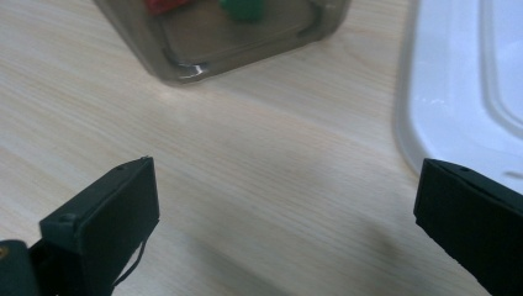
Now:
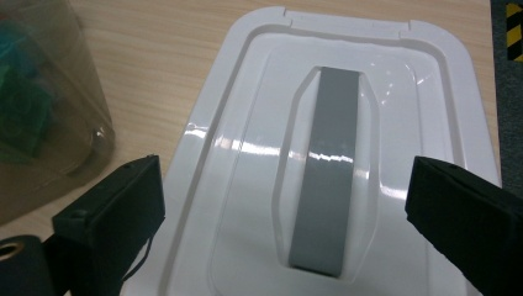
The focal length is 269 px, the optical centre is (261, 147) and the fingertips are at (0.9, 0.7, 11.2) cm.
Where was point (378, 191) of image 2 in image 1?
out of view
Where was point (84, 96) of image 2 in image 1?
out of view
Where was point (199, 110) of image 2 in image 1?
out of view
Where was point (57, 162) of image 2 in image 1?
[284, 22]
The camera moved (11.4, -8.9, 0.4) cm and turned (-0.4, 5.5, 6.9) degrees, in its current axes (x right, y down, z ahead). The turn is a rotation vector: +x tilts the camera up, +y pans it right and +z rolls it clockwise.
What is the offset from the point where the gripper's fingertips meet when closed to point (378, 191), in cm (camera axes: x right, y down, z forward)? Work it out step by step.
Match in image 1: out of view, so can't triangulate
Depth by eye ≈ 14.4 cm
Right of the camera = (x − centre x) × depth / focal length = (378 − 261) × 14.4 / 269 = 6.3 cm
Down from the camera = (y − centre y) × depth / focal length = (191 − 147) × 14.4 / 269 = 2.4 cm
Offset = (right, down, depth) − fingertips = (6.3, 2.4, 14.4) − (0.9, 0.7, 11.2) = (5.4, 1.7, 3.2) cm
Between the fingers? no
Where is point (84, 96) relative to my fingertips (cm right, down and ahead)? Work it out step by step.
Match in image 1: out of view, so can't triangulate
Depth by eye ≈ 18.8 cm
Right of the camera = (x − centre x) × depth / focal length = (84 − 261) × 18.8 / 269 = -12.4 cm
Down from the camera = (y − centre y) × depth / focal length = (96 − 147) × 18.8 / 269 = -3.6 cm
Offset = (right, down, depth) − fingertips = (-12.4, -3.6, 18.8) − (0.9, 0.7, 11.2) = (-13.3, -4.3, 7.6) cm
Between the fingers? no
